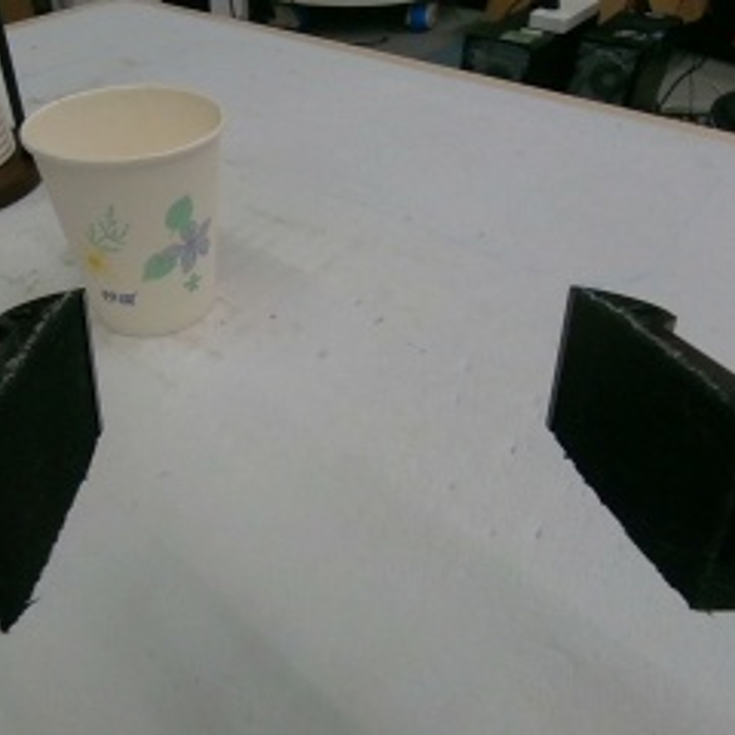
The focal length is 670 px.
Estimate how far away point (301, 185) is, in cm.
37.2
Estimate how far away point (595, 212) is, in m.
0.342
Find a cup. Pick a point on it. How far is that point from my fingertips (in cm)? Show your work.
Where the fingertips would meet: at (324, 405), depth ≈ 11.2 cm
Cup: at (120, 142), depth ≈ 27.3 cm
Forward = object depth − fingertip depth = 27.3 − 11.2 = 16.1 cm
Right of the fingertips ≈ -7.1 cm
Down from the fingertips ≈ -9.9 cm
Distance = √(forward² + right² + down²) = √(16.1² + (-7.1)² + (-9.9)²) = 20.2 cm
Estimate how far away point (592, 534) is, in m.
0.200
